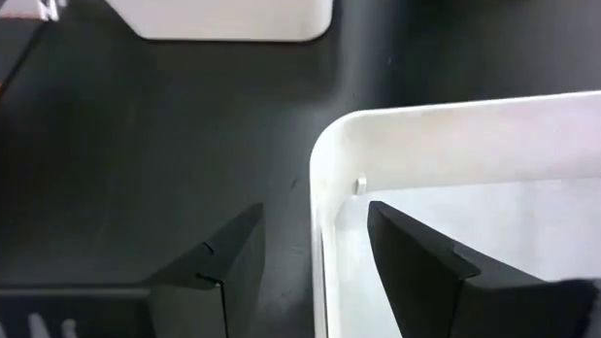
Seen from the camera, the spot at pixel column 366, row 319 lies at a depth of 16.3 cm.
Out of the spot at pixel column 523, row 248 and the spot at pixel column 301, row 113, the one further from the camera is the spot at pixel column 301, row 113.
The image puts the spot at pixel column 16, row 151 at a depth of 23.2 cm.
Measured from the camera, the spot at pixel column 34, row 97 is 25.1 cm away.
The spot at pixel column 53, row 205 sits 21.1 cm from the camera.
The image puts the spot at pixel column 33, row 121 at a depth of 24.1 cm.
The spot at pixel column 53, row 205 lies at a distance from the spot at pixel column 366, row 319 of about 21.3 cm.
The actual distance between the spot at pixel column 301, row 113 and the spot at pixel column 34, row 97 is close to 21.9 cm.
